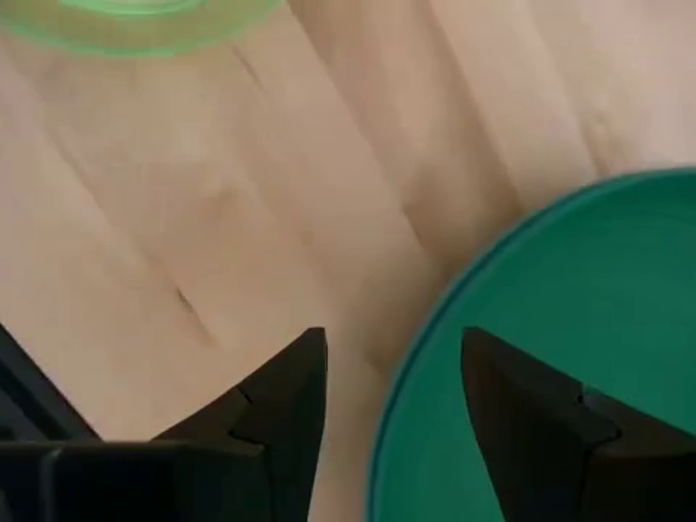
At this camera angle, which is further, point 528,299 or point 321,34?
point 528,299

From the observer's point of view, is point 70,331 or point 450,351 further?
point 450,351

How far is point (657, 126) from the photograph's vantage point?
0.22m

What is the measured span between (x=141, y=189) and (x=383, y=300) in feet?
0.34

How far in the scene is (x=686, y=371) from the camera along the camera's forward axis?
0.786ft

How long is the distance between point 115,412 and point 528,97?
8.33 inches

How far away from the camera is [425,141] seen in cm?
19.3

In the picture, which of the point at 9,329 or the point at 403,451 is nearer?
the point at 9,329

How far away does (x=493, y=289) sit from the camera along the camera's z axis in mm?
196

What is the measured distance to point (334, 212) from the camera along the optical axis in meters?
0.19

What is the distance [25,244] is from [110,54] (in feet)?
0.23

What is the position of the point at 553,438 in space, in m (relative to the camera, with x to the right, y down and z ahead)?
(0.030, 0.026, 0.067)

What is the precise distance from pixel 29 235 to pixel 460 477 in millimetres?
199

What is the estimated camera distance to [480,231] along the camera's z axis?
0.21 meters

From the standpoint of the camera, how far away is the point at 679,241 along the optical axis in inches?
8.45

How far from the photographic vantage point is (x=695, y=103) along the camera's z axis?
0.741 ft

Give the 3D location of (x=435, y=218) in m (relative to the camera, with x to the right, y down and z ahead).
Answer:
(0.037, -0.018, 0.199)
